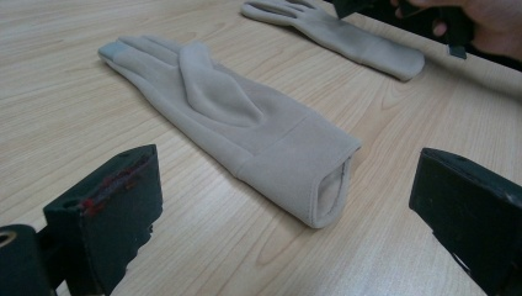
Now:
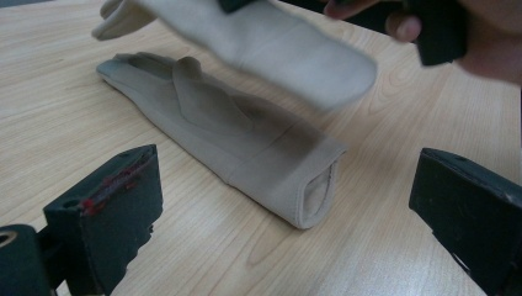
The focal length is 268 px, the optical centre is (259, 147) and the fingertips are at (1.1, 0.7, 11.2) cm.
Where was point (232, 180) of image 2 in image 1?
[241, 174]
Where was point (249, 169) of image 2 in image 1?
[259, 163]
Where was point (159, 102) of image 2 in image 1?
[164, 89]
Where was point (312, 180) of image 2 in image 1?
[325, 177]
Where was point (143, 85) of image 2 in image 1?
[147, 70]
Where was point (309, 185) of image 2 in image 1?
[323, 182]
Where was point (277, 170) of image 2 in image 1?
[289, 164]
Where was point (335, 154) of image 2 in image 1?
[349, 150]
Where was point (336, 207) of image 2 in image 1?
[349, 206]
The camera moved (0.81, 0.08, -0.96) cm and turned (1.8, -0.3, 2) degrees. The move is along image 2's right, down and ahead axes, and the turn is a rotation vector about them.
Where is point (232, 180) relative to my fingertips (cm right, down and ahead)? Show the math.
Match in image 1: (241, 174)
Lens distortion: small
Without the rotation = (241, 174) rotated by (-1.8, 0.3, -2) degrees = (243, 183)
Disparity in x = 243 - 232 = 11 px
Pixels from centre = 243 - 259 = -16 px
Depth = (focal length * move right - pixels from centre * move ahead) / disparity = (268 * 0.81 - (-16) * (-0.96)) / 11 = (217.08 - 15.36) / 11 = 201.72 / 11 = 18.3 cm
Right of the camera = (x - centre x) * depth / focal length = (232 - 259) * 18.3 / 268 = -1.8 cm
Down from the camera = (y - centre y) * depth / focal length = (180 - 147) * 18.3 / 268 = 2.3 cm
Offset = (right, down, depth) - fingertips = (-1.8, 2.3, 18.3) - (1.1, 0.7, 11.2) = (-2.9, 1.6, 7.1) cm
Is that point where the fingertips would close? no
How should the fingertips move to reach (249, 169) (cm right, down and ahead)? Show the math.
Match in image 1: (259, 163)
Lens distortion: small
Without the rotation = (259, 163) rotated by (-1.8, 0.3, -2) degrees = (261, 171)
Disparity in x = 261 - 249 = 12 px
Pixels from centre = 261 - 259 = 2 px
Depth = (focal length * move right - pixels from centre * move ahead) / disparity = (268 * 0.81 - 2 * (-0.96)) / 12 = (217.08 - (-1.92)) / 12 = 219 / 12 = 18.2 cm
Right of the camera = (x - centre x) * depth / focal length = (249 - 259) * 18.2 / 268 = -0.7 cm
Down from the camera = (y - centre y) * depth / focal length = (169 - 147) * 18.2 / 268 = 1.5 cm
Offset = (right, down, depth) - fingertips = (-0.7, 1.5, 18.2) - (1.1, 0.7, 11.2) = (-1.8, 0.8, 7.0) cm
Is that point where the fingertips would close? no
